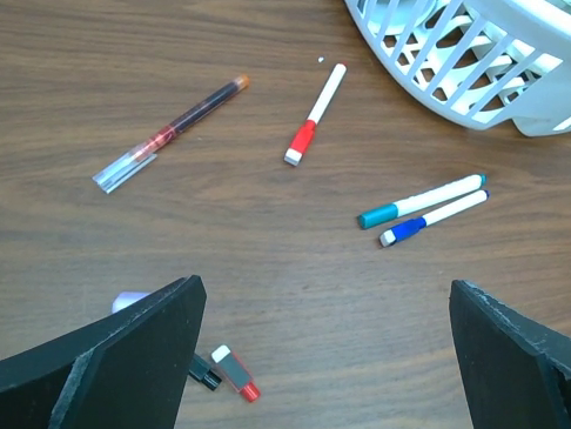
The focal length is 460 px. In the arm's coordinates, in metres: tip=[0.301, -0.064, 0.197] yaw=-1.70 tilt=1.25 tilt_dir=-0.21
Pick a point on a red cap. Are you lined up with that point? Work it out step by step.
Red cap: at (250, 391)
Where the gripper would land, going straight down: (269, 349)
Offset right in the image ≈ -0.012 m
Offset up in the image ≈ -0.028 m
Image right, in the arm's axes = (cos(yaw), sin(yaw)) = (cos(-1.70), sin(-1.70)) = (-0.129, -0.992)
Image up, in the arm's axes = (-sin(yaw), cos(yaw)) = (0.992, -0.129)
Move = offset right × image right + offset up × image up = -0.012 × (-0.129, -0.992) + (-0.028) × (0.992, -0.129) = (-0.026, 0.016) m
Target = tip + move = (0.301, -0.064) + (-0.026, 0.016) = (0.275, -0.048) m
Length of the move = √((-0.026)² + 0.016²) = 0.031 m
Lined up (within 0.02 m)? 0.031 ≥ 0.02, so no
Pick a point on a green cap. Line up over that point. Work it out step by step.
Green cap: at (373, 218)
Where the gripper would land, going straight down: (269, 349)
Offset right in the image ≈ 0.072 m
Offset up in the image ≈ 0.099 m
Image right, in the arm's axes = (cos(yaw), sin(yaw)) = (cos(-1.70), sin(-1.70)) = (-0.129, -0.992)
Image up, in the arm's axes = (-sin(yaw), cos(yaw)) = (0.992, -0.129)
Move = offset right × image right + offset up × image up = 0.072 × (-0.129, -0.992) + 0.099 × (0.992, -0.129) = (0.089, -0.084) m
Target = tip + move = (0.301, -0.064) + (0.089, -0.084) = (0.390, -0.148) m
Length of the move = √(0.089² + (-0.084)²) = 0.122 m
Lined up before moving (within 0.02 m)? 0.122 ≥ 0.02, so no
